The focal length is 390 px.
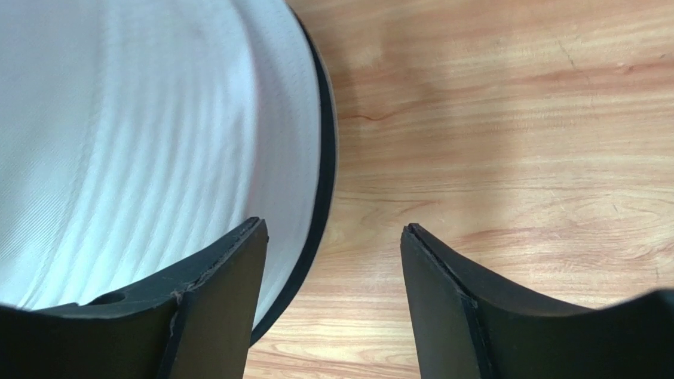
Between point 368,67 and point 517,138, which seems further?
point 368,67

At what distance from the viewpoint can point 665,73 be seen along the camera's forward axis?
209 millimetres

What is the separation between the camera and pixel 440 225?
26.1cm

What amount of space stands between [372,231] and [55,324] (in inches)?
9.59

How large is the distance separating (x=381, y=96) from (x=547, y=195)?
124 mm

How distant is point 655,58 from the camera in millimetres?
211

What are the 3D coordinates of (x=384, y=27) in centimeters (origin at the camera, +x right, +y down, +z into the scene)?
(3.3, -11.4, 26.7)

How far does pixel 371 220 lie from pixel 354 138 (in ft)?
0.20

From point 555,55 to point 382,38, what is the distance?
0.11 metres

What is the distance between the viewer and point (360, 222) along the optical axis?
284 millimetres

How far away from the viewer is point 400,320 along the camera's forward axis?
0.28 metres

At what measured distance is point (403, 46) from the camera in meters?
0.26

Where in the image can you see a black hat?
[331, 163]

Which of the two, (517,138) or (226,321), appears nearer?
(226,321)

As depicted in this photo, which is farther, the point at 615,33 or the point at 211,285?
the point at 615,33

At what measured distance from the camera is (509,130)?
0.791 feet

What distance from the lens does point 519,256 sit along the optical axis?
0.798 feet

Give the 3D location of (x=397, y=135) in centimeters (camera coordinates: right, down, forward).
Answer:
(4.2, -3.8, 26.9)
